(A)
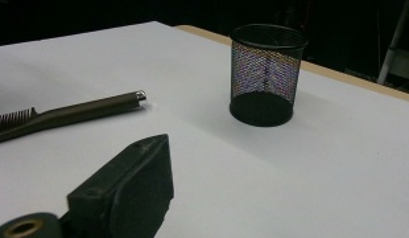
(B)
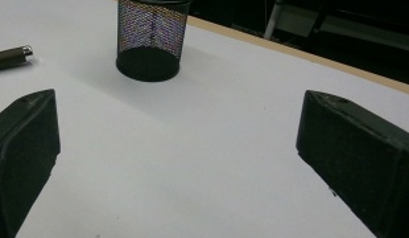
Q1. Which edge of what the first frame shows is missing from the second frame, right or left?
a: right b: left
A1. b

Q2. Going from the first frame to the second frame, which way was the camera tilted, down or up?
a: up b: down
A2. b

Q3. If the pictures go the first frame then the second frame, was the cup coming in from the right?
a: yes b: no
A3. a

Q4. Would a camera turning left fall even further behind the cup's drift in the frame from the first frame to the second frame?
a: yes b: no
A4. b

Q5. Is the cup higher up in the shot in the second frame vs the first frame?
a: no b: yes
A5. b

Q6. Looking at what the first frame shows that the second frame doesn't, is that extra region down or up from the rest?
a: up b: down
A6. a

